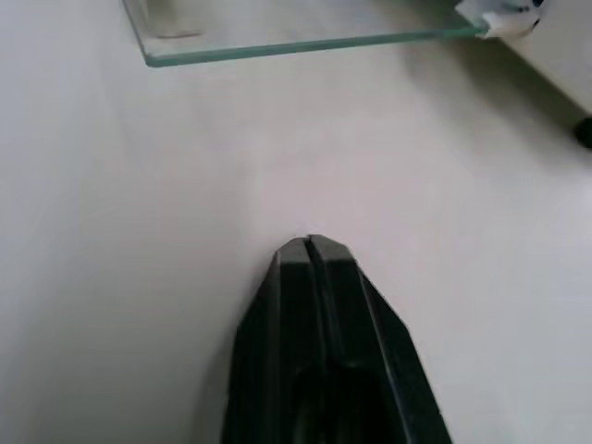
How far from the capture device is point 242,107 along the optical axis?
122mm

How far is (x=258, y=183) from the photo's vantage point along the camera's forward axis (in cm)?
10.9

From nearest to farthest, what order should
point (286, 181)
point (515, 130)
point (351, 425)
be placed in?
1. point (351, 425)
2. point (286, 181)
3. point (515, 130)

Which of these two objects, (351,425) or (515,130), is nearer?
(351,425)

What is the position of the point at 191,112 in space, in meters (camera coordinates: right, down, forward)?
(-0.033, -0.035, 0.118)

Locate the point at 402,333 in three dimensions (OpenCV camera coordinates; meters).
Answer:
(0.020, 0.020, 0.065)

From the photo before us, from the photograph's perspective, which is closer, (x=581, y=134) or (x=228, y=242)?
(x=228, y=242)

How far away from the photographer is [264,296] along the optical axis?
72 millimetres

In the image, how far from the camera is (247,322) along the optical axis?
7.0cm

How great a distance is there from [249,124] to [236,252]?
0.05 meters

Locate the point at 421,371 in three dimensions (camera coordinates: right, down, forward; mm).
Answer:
(22, 25, 60)

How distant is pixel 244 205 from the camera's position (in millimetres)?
105

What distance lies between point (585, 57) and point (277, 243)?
0.373ft

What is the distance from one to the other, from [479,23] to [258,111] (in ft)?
0.28

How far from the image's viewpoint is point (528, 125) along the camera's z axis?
0.479ft

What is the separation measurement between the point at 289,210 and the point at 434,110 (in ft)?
0.25

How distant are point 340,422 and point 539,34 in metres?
0.14

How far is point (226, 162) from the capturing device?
4.37 inches

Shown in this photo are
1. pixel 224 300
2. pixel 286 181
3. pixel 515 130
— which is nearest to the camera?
pixel 224 300

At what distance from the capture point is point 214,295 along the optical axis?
0.09 meters

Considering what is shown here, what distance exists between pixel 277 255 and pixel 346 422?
0.121 feet

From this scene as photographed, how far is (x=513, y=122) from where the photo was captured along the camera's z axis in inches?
5.72
